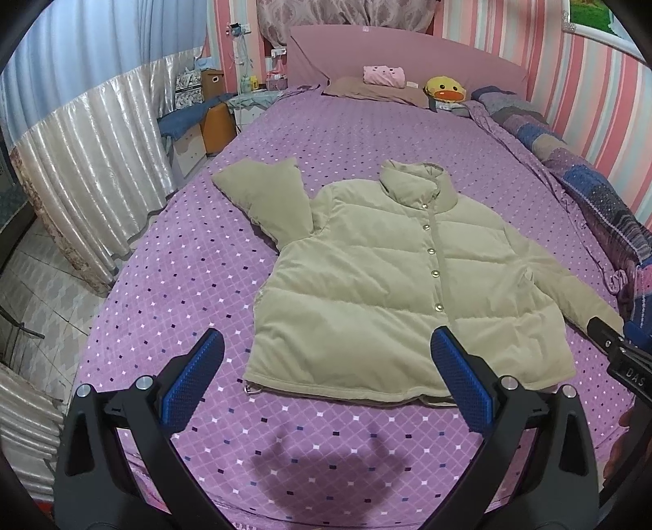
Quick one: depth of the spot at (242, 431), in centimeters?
28.2 centimeters
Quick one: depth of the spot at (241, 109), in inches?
65.4 inches
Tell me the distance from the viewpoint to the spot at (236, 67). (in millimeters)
1648 millimeters
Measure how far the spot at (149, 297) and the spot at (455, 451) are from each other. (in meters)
0.610 meters
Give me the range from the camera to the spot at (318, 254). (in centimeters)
45.2 centimeters
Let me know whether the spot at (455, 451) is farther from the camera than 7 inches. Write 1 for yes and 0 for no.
1
